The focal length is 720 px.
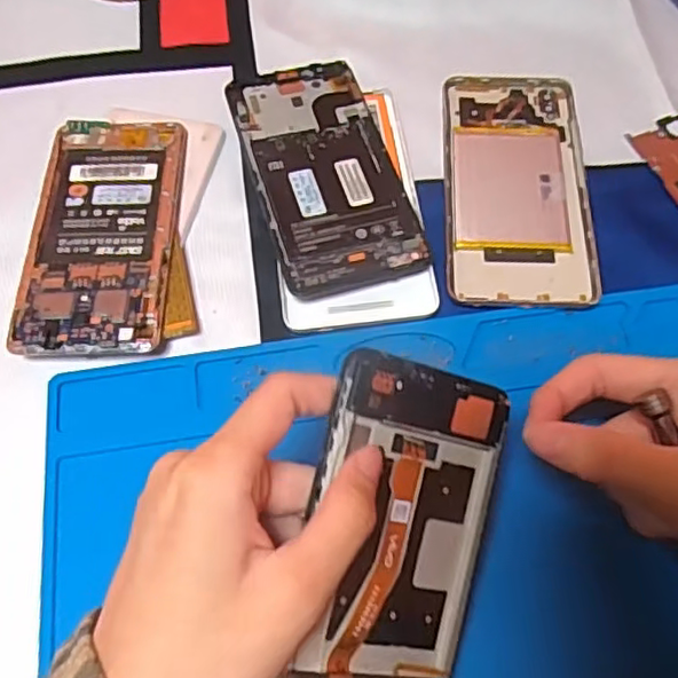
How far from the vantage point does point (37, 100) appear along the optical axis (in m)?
0.42

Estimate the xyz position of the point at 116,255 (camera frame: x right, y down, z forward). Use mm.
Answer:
(-110, -41, 354)

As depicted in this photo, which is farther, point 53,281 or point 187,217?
point 187,217

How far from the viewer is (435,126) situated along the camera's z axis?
404mm

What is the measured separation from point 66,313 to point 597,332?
0.25m

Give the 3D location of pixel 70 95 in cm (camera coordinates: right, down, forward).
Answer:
(-16.0, -14.5, 42.6)

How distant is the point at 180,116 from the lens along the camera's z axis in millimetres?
406

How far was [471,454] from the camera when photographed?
0.863 ft

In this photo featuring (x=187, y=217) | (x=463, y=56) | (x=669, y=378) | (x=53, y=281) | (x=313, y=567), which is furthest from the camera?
(x=463, y=56)

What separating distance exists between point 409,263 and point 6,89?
0.890ft

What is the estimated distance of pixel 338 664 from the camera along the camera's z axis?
239 millimetres

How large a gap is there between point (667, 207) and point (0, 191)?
14.15 inches

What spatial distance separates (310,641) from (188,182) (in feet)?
0.81

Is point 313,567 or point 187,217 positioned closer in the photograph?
point 313,567

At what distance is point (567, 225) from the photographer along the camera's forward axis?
0.37 m

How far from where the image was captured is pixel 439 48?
0.43m

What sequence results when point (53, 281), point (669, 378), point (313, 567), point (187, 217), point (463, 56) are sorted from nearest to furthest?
point (313, 567) < point (669, 378) < point (53, 281) < point (187, 217) < point (463, 56)

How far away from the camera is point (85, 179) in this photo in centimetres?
37.8

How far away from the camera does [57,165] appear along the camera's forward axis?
380 millimetres

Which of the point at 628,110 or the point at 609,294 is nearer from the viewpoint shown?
the point at 609,294

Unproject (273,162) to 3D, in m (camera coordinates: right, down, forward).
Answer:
(-0.035, -0.094, 0.379)

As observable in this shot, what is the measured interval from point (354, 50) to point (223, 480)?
0.32 m

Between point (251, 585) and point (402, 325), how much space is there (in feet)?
0.58
